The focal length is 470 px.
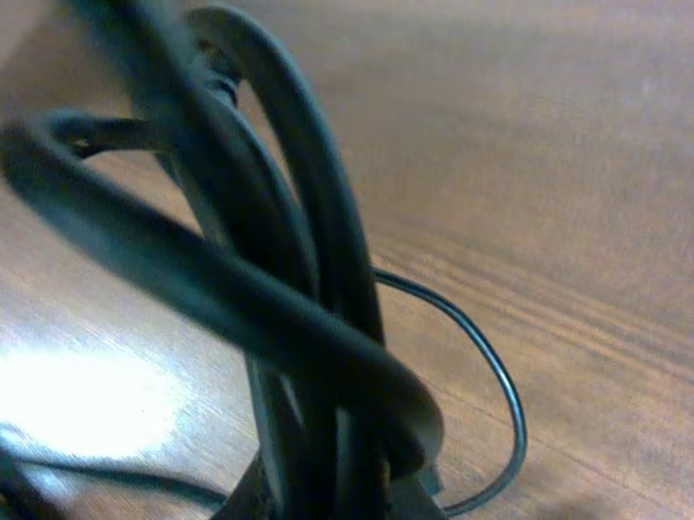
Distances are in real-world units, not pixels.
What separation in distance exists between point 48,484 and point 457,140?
0.47 metres

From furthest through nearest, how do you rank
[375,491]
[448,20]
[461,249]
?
[448,20] → [461,249] → [375,491]

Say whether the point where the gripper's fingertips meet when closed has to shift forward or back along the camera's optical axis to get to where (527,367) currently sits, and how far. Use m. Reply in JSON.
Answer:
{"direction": "forward", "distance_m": 0.227}

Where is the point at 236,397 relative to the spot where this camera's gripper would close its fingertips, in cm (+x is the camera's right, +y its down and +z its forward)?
(-8.9, 7.8, 28.7)

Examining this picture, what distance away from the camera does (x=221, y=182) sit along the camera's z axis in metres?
0.07

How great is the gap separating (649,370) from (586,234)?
0.10m

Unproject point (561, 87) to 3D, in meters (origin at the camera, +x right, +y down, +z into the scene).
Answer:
(0.186, -0.149, 0.405)

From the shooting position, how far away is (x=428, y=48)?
473 mm

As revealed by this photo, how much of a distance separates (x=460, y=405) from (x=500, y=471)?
1.87 inches

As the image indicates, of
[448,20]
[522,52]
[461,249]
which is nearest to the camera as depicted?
[461,249]

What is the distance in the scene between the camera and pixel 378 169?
431mm

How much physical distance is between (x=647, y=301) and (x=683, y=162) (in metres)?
0.11

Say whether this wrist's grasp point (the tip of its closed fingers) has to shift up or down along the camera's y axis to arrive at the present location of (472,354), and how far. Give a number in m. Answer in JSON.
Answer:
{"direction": "down", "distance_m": 0.033}

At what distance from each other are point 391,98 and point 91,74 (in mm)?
465

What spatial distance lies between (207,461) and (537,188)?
1.113 feet

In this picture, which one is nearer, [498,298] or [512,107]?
[498,298]

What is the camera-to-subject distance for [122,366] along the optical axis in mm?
432

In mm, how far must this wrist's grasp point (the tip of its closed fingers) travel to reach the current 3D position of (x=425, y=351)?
263

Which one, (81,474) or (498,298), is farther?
(81,474)

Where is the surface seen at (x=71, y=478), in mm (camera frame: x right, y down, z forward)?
(-238, 190, 400)

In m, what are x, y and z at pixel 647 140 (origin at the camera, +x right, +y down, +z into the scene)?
(0.231, -0.092, 0.361)

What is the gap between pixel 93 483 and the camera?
391 millimetres

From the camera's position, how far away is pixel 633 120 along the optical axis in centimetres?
37.2

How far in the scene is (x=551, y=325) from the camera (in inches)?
12.93

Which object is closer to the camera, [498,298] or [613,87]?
[498,298]

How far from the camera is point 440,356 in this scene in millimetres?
344

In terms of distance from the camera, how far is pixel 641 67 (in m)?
0.39
